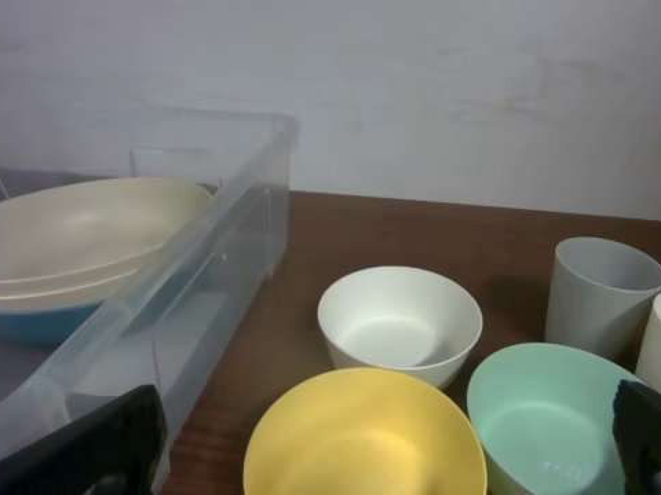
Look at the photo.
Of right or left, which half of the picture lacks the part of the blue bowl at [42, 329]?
right
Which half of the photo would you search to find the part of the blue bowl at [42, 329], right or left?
left
